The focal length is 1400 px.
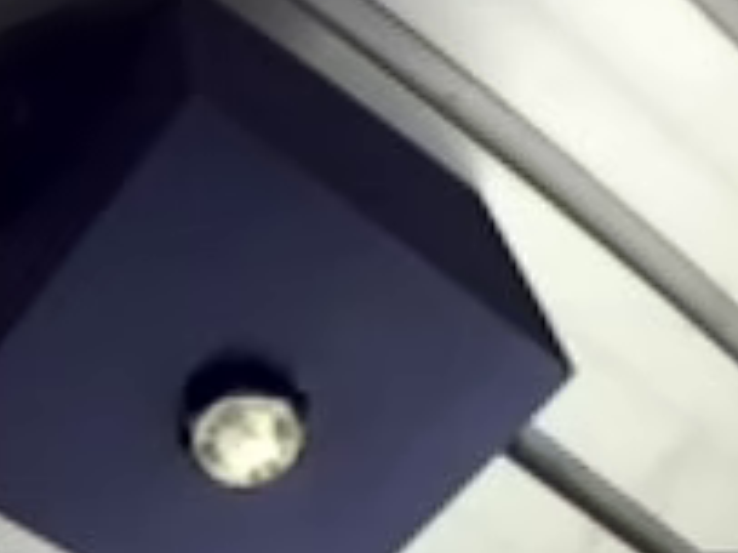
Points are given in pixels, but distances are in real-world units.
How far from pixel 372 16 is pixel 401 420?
0.285 feet

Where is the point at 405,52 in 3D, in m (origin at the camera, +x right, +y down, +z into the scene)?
(0.008, -0.043, 0.269)

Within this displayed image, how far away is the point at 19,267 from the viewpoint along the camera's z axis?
22.0cm

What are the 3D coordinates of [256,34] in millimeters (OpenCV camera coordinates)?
(-19, -43, 248)

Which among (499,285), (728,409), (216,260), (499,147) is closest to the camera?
(216,260)

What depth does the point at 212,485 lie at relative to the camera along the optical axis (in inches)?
8.49

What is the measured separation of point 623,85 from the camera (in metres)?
0.272

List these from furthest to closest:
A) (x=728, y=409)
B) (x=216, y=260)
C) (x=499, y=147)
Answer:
(x=728, y=409)
(x=499, y=147)
(x=216, y=260)

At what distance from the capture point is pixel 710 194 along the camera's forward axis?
28.5 centimetres

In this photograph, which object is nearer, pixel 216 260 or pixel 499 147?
pixel 216 260

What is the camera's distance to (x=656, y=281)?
0.301 meters

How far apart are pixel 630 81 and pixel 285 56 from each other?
0.070 m

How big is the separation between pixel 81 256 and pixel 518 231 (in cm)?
11.3

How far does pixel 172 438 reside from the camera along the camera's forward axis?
0.693ft

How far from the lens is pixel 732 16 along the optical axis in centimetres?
27.7

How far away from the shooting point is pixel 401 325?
8.20 inches

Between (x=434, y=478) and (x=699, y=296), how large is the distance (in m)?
0.108

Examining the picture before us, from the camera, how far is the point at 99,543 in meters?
0.216

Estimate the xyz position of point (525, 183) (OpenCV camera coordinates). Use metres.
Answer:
(0.032, -0.019, 0.280)

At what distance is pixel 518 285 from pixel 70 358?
0.078 meters

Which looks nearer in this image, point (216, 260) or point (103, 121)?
point (216, 260)

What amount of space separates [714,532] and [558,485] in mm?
42

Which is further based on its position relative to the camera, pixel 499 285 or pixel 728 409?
pixel 728 409
